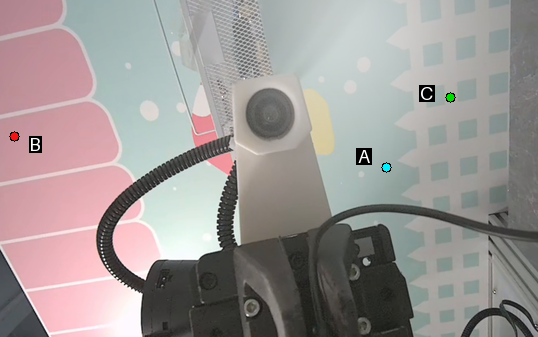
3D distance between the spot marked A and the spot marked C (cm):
14.8
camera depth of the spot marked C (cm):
59.4
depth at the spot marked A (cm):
64.5
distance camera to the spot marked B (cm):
72.8
